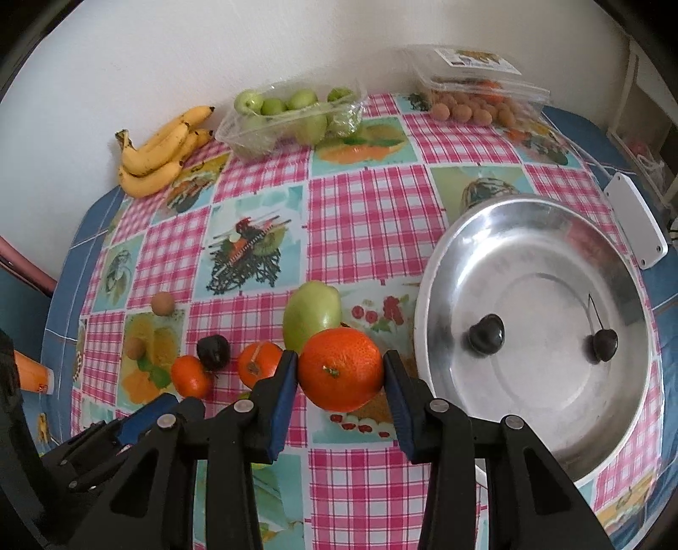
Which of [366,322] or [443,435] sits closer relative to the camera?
[443,435]

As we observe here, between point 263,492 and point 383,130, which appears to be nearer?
point 263,492

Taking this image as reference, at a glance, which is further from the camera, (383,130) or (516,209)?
(383,130)

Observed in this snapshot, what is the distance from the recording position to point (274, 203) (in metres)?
0.255

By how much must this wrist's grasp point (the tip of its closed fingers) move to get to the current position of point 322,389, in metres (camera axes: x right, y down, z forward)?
(-0.008, 0.007, -0.022)

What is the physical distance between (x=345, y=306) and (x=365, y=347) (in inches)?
3.50

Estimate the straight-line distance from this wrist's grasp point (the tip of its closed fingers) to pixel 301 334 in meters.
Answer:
0.042

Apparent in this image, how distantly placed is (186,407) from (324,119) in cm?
29.6

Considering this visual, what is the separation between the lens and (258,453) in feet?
0.210

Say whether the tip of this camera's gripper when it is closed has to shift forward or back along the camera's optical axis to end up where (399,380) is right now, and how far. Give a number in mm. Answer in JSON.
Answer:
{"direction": "back", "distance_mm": 34}

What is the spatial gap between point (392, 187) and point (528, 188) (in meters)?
0.151

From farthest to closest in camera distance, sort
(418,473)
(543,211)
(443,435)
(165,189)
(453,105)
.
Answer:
1. (165,189)
2. (453,105)
3. (543,211)
4. (418,473)
5. (443,435)

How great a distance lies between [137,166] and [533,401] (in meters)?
0.583

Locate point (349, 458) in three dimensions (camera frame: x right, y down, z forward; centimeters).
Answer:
(0.8, 11.6, 15.2)

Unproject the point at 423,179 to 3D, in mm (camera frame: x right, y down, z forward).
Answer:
(84, -110, 230)

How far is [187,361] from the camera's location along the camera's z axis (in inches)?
6.85

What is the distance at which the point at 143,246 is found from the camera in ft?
0.939

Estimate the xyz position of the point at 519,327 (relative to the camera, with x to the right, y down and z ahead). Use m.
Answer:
(0.139, 0.028, 0.162)

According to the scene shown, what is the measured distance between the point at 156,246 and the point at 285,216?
191mm

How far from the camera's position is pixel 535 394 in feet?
0.457

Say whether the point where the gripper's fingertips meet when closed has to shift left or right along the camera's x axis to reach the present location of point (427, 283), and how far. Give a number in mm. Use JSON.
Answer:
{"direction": "right", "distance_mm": 56}

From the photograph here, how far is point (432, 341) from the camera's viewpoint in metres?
0.152

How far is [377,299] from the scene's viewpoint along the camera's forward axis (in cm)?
19.5

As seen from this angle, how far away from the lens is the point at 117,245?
0.310m

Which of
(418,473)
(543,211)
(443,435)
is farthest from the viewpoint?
(543,211)

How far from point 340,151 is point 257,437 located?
0.939 ft

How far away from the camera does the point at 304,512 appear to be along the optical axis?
0.451 ft
